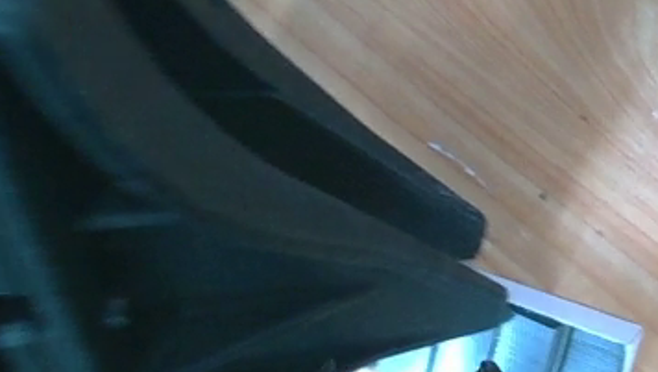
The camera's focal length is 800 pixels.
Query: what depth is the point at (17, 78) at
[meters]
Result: 0.079 meters.
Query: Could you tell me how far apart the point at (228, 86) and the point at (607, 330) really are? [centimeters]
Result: 9.2 centimeters.
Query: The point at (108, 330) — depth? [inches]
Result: 4.7 inches.
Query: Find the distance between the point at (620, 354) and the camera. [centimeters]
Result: 15.8 centimeters.
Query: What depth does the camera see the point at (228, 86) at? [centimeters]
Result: 13.4 centimeters.
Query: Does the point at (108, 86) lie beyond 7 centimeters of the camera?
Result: Yes.
